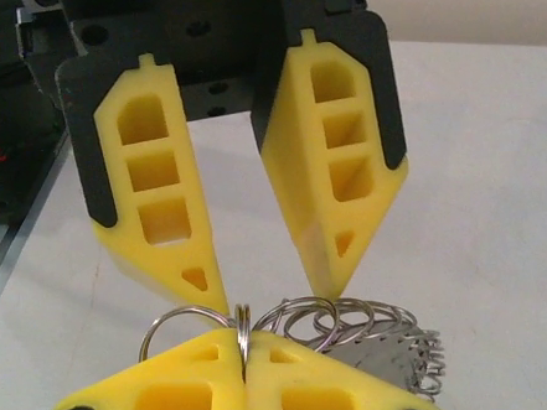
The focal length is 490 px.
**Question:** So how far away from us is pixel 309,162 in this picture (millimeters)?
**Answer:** 117 mm

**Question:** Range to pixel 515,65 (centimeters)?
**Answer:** 57.7 cm

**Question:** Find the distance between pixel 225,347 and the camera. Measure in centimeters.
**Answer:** 8.3 cm

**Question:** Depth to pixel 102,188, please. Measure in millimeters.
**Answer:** 105 mm

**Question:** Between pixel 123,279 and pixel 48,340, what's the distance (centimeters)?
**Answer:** 5.5 cm

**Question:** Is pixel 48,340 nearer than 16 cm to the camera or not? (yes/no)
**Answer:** No

